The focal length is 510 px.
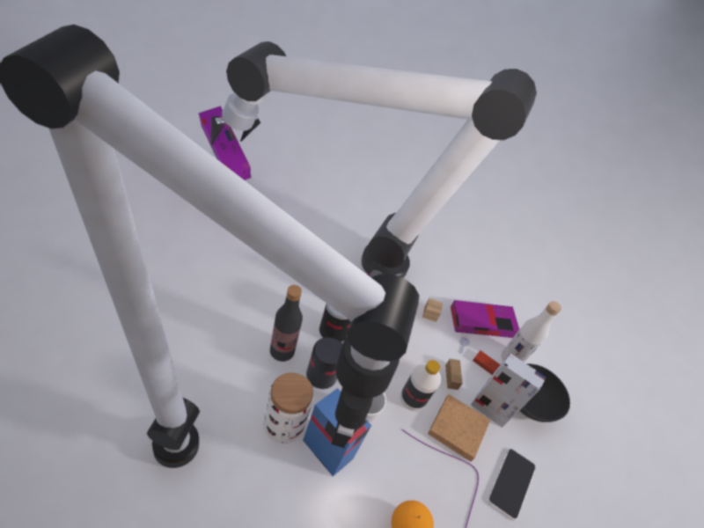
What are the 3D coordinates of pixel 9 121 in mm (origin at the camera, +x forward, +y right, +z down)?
(1546, -1034, -432)

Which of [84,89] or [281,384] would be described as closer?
[84,89]

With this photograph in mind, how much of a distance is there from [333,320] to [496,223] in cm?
78.9

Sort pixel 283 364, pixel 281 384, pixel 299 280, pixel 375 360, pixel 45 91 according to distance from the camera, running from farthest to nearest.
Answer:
pixel 283 364
pixel 281 384
pixel 375 360
pixel 299 280
pixel 45 91

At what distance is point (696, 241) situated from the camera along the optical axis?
189.1 cm

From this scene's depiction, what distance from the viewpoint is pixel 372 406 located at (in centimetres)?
112.6

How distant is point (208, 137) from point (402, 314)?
1.104 metres

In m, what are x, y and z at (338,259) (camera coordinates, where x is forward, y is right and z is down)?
(0.535, -0.014, -0.005)

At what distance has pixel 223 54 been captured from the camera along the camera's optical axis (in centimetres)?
207.1

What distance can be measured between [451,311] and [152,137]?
1070 mm

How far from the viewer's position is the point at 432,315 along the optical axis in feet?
4.459

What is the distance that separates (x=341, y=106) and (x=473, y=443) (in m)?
1.368

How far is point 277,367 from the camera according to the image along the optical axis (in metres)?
1.185

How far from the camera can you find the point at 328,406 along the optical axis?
0.966m

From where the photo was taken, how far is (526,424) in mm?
1223

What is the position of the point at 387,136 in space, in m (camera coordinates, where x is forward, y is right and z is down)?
(1.922, 0.134, -0.477)

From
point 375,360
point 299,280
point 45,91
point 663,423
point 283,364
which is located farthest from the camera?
point 663,423

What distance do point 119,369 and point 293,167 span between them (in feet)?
2.798

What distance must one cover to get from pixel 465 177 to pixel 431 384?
0.467m

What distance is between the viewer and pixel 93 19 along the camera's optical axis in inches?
80.20

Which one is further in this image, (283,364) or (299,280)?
(283,364)

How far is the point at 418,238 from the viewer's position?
158.0 cm
